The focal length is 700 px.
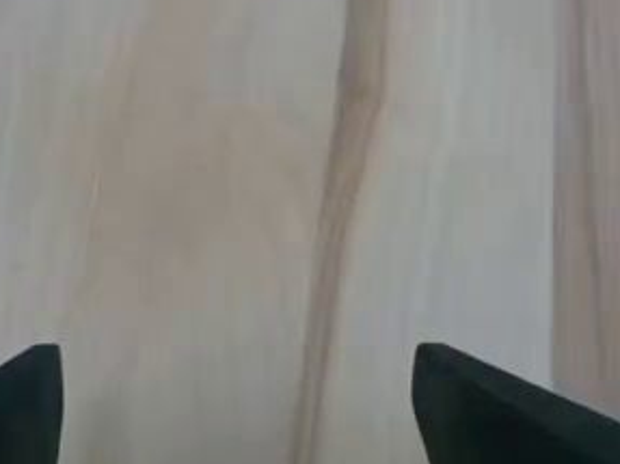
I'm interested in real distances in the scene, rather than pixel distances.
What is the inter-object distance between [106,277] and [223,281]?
2.3 centimetres

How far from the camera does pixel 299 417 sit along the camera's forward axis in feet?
0.433

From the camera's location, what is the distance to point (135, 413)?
127mm

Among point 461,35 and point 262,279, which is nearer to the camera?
point 262,279

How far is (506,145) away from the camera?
0.161 meters

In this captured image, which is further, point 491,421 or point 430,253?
point 430,253

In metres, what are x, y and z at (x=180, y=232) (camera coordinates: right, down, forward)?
(-0.027, 0.000, 0.142)

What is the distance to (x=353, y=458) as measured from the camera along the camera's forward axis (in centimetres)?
13.1

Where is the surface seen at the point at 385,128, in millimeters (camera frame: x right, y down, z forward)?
(15, -22, 158)

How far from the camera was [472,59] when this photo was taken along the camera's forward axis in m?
0.168

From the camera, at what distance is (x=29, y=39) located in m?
0.153

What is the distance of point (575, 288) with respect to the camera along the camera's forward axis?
15.0 cm

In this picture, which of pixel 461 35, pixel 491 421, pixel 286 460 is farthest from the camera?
pixel 461 35

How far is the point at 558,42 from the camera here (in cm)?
17.3

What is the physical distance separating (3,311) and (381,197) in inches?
3.19

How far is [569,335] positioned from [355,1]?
0.087 meters

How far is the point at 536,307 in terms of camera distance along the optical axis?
14.8cm

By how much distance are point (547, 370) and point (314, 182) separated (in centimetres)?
5.8

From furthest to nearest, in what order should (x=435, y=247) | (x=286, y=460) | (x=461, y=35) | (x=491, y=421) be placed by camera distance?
(x=461, y=35)
(x=435, y=247)
(x=286, y=460)
(x=491, y=421)

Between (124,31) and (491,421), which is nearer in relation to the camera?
(491,421)

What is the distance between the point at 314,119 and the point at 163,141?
3.3 cm

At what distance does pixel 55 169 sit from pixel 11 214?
13 millimetres

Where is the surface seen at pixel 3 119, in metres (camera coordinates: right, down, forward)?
(-0.067, -0.025, 0.145)
